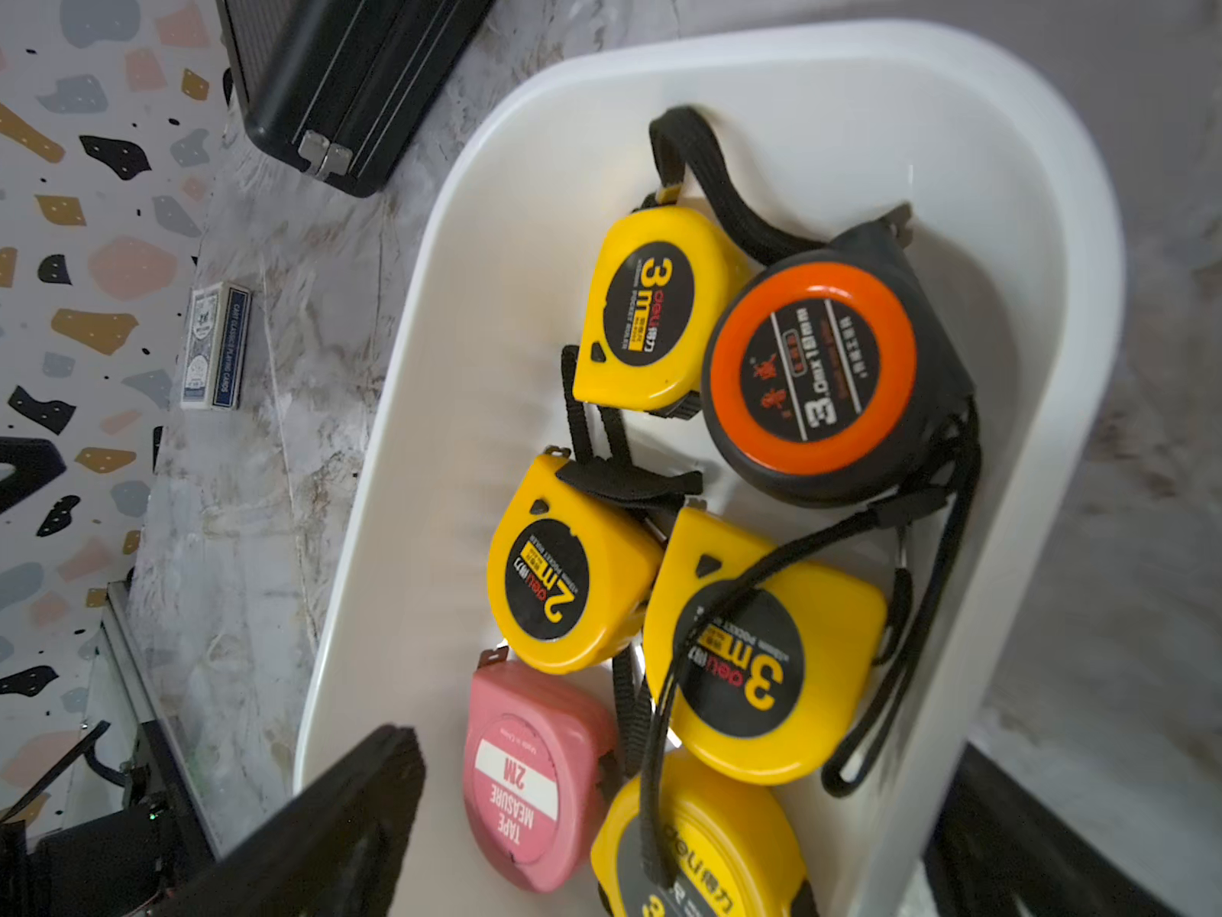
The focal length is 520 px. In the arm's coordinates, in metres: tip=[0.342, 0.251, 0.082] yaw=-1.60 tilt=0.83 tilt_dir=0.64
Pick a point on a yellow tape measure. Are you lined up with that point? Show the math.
Yellow tape measure: at (575, 558)
Where the gripper would land if it went straight down: (738, 707)
Offset right in the picture ≈ -0.051 m
Offset up in the picture ≈ 0.031 m
Picture right, in the arm's axes = (cos(yaw), sin(yaw)) = (cos(-1.60), sin(-1.60)) = (-0.029, -1.000)
Picture up, in the arm's axes = (-sin(yaw), cos(yaw)) = (1.000, -0.029)
Move = offset right · picture right + offset up · picture up = -0.051 · (-0.029, -1.000) + 0.031 · (1.000, -0.029) = (0.032, 0.050) m
New position = tip + move = (0.342, 0.251) + (0.032, 0.050) = (0.374, 0.301) m
Distance to move = √(0.032² + 0.050²) = 0.059 m
Lined up (within 0.02 m)? 0.059 ≥ 0.02, so no
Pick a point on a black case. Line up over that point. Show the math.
Black case: at (341, 68)
Where the gripper would land if it went straight down: (738, 707)
Offset right in the picture ≈ -0.186 m
Offset up in the picture ≈ 0.236 m
Picture right, in the arm's axes = (cos(yaw), sin(yaw)) = (cos(-1.60), sin(-1.60)) = (-0.029, -1.000)
Picture up, in the arm's axes = (-sin(yaw), cos(yaw)) = (1.000, -0.029)
Move = offset right · picture right + offset up · picture up = -0.186 · (-0.029, -1.000) + 0.236 · (1.000, -0.029) = (0.241, 0.179) m
New position = tip + move = (0.342, 0.251) + (0.241, 0.179) = (0.583, 0.430) m
Distance to move = √(0.241² + 0.179²) = 0.300 m
Already lined up (within 0.02 m)? 0.300 ≥ 0.02, so no
